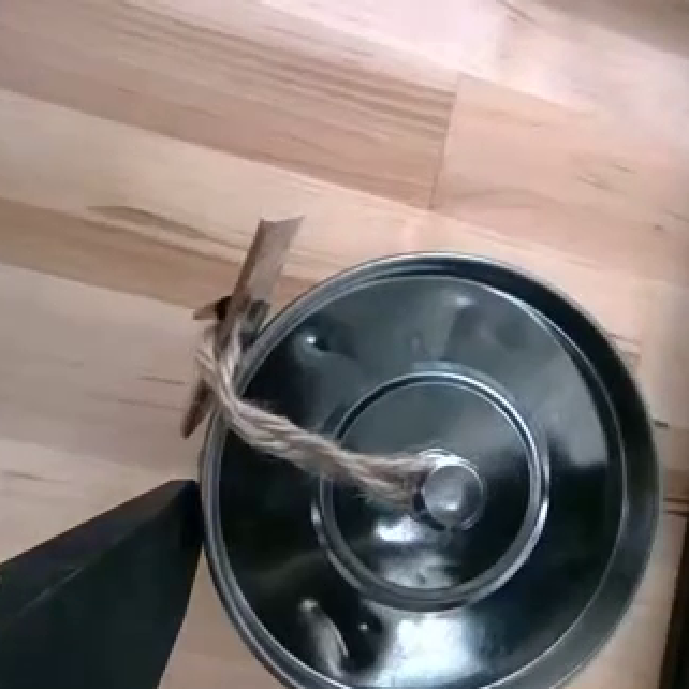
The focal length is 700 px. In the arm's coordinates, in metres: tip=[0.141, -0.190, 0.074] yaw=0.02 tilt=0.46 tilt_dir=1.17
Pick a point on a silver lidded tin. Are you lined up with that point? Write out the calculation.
Silver lidded tin: pixel (432, 490)
Where the gripper would land: (458, 499)
Offset right in the picture ≈ -0.005 m
Offset up in the picture ≈ 0.002 m
Picture right, in the arm's axes = (cos(yaw), sin(yaw)) = (cos(0.02), sin(0.02)) = (1.000, 0.020)
Picture up, in the arm's axes = (-sin(yaw), cos(yaw)) = (-0.020, 1.000)
Move = offset right · picture right + offset up · picture up = -0.005 · (1.000, 0.020) + 0.002 · (-0.020, 1.000) = (-0.005, 0.002) m
Target = tip + move = (0.141, -0.190) + (-0.005, 0.002) = (0.136, -0.188) m
Length of the move = √((-0.005)² + 0.002²) = 0.005 m
Lined up (within 0.02 m)? 0.005 < 0.02, so yes
